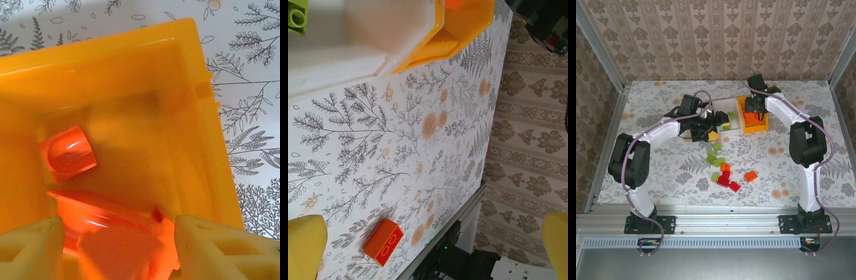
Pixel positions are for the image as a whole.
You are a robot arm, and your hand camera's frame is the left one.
(1) Up or down from the gripper's aim in the wrist cam: how far to the blurred orange brick at 120,245? Roughly is fine.
Solution: 1 in down
